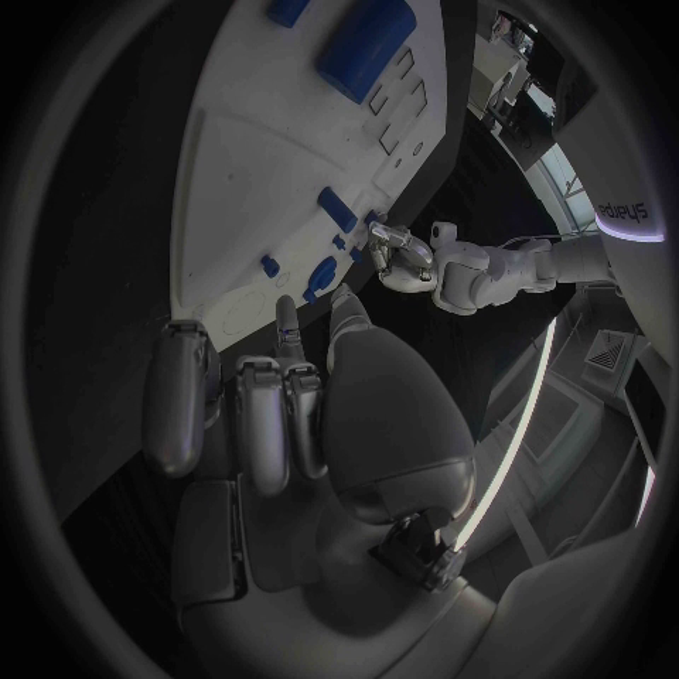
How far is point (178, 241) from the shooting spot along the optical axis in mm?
89

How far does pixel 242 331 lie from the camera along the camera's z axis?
0.25 meters

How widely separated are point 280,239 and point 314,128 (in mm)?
82

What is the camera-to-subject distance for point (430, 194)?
551 mm

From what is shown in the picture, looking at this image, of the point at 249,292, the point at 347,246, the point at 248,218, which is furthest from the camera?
the point at 347,246

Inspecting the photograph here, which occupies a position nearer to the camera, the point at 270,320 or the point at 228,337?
the point at 228,337

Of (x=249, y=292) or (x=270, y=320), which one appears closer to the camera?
(x=249, y=292)

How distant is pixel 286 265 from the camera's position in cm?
19.7

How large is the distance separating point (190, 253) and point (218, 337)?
0.13 metres

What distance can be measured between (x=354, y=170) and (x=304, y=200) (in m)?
0.08

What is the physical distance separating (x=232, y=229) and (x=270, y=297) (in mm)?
142

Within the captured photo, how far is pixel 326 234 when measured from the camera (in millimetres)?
243

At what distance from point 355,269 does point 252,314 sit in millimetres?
359

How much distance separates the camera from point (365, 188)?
0.23 m

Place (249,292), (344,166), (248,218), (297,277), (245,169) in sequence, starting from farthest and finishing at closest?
(297,277) → (249,292) → (344,166) → (248,218) → (245,169)

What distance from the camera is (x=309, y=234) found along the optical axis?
0.613ft

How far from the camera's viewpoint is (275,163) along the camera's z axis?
0.10m

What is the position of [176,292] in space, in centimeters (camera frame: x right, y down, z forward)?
(-12.5, -3.0, 11.6)

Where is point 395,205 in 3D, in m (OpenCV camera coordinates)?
(0.137, -0.246, 0.383)

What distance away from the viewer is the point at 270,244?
0.497 ft

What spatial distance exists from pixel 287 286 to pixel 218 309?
0.11m

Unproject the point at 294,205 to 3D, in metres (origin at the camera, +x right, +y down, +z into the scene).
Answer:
(-0.033, -0.088, 0.140)

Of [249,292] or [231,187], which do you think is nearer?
[231,187]
